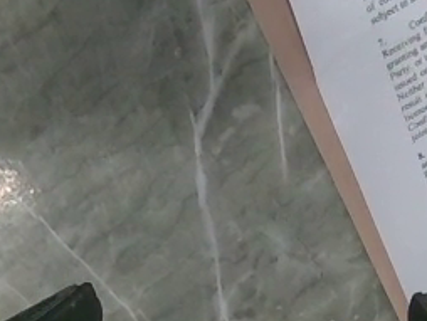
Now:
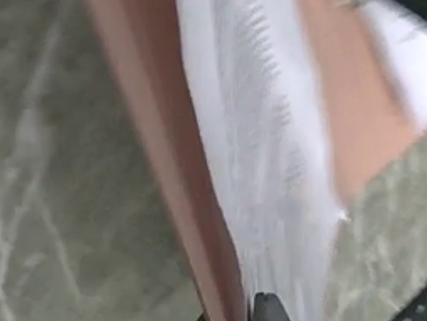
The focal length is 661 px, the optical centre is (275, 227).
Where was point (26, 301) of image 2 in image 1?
[224, 165]
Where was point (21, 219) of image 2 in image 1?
[240, 48]
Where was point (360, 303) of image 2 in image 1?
out of view
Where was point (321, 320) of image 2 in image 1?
out of view
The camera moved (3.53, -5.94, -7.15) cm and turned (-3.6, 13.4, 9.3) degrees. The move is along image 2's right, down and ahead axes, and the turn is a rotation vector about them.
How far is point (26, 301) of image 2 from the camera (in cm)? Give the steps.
Same point in image 1: (224, 165)
Lens distortion: small
Corrected for the turn = (224, 165) rotated by (3.6, -13.4, -9.3) degrees = (49, 141)
Disparity in y = 141 − 301 = -160 px
Pixels from centre = 141 − 227 = -86 px
Depth = (focal length × move down − pixels from centre × move ahead) / disparity = (661 × (-5.94) − (-86) × (-7.15)) / (-160) = (-3926.34 − 614.9) / (-160) = -4541.24 / (-160) = 28.4 cm
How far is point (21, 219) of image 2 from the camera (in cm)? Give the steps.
Same point in image 1: (240, 48)
Lens distortion: small
Corrected for the turn = (240, 48) rotated by (3.6, -13.4, -9.3) degrees = (44, 15)
Disparity in y = 15 − 219 = -204 px
Pixels from centre = 15 − 227 = -212 px
Depth = (focal length × move down − pixels from centre × move ahead) / disparity = (661 × (-5.94) − (-212) × (-7.15)) / (-204) = (-3926.34 − 1515.8) / (-204) = -5442.14 / (-204) = 26.7 cm
